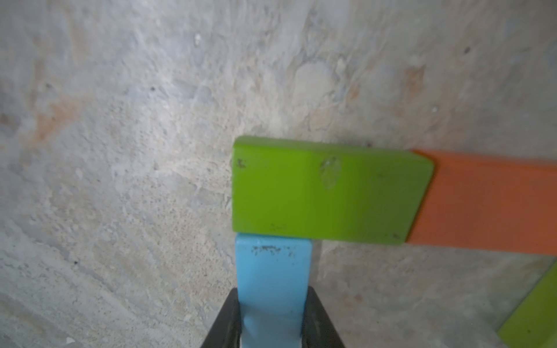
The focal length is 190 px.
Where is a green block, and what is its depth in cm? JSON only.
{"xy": [310, 190], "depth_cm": 6.2}
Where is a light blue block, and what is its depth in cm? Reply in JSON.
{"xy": [273, 260], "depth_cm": 7.2}
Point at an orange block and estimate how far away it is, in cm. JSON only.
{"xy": [490, 202], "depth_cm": 6.2}
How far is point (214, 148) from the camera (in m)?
0.076
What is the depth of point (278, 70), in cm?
6.6
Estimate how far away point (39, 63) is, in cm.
6.6
